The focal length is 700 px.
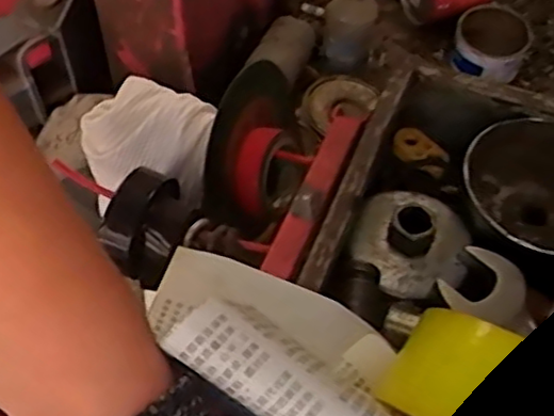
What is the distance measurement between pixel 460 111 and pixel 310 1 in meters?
1.293

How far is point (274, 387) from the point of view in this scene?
0.649 feet

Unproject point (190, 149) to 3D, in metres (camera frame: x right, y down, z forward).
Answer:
(-0.048, -0.032, 0.390)

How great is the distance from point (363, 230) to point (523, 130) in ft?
0.382

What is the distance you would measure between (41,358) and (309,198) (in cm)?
18.2

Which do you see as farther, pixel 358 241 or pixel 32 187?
pixel 358 241

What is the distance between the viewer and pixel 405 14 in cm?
160.9

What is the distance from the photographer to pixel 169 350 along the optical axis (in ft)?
0.658

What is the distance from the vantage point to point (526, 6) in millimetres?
1626

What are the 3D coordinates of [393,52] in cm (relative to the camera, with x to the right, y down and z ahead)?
(25.5, -33.9, 151.7)

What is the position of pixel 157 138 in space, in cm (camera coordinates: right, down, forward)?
(-6.7, -3.9, 39.0)

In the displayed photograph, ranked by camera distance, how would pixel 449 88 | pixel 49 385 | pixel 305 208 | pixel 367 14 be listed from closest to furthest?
pixel 49 385, pixel 305 208, pixel 449 88, pixel 367 14

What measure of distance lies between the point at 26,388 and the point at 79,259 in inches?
1.48

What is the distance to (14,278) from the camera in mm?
189

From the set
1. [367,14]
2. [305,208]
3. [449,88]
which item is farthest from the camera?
[367,14]

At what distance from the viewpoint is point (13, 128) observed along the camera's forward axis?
21.5 centimetres

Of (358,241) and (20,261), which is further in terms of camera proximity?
(358,241)

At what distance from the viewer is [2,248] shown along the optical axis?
0.630 ft

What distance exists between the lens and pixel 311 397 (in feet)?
0.650

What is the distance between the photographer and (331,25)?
1326mm

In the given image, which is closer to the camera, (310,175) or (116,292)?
(116,292)

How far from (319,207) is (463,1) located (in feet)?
4.115
